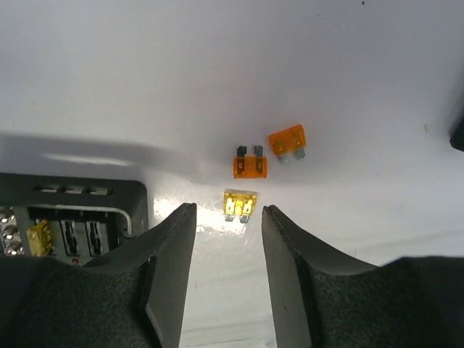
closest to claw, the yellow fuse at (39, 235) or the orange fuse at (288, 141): orange fuse
